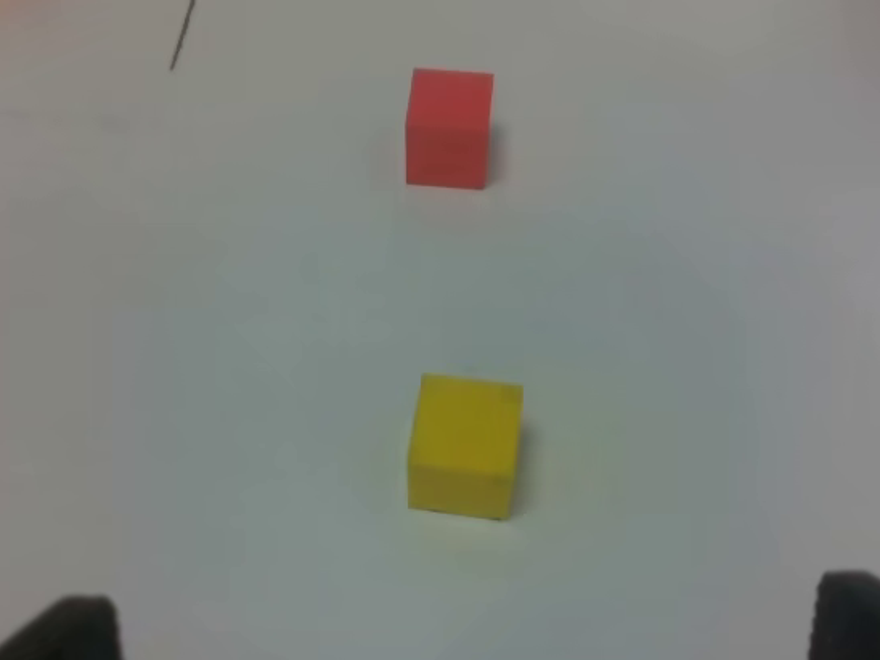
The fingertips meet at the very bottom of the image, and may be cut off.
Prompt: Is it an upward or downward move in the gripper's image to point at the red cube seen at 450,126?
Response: up

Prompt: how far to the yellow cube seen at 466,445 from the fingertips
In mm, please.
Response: 242

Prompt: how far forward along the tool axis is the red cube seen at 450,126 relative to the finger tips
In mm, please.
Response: 380

